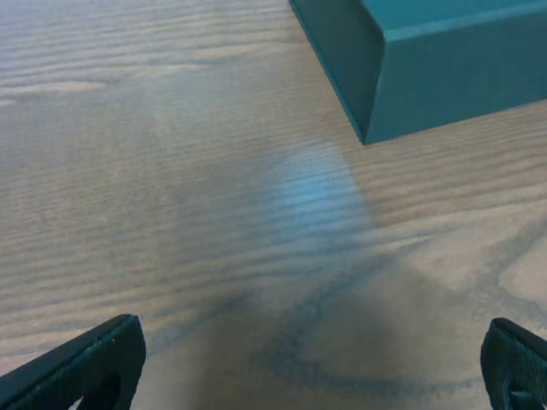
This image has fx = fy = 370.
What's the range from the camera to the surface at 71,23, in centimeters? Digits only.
32.4
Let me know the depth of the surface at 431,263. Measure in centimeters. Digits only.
19.2
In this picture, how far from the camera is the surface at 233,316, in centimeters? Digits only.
18.7
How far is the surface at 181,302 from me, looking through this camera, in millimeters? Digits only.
193
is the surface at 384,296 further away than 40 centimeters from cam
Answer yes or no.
no
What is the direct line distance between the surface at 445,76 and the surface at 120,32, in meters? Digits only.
0.258
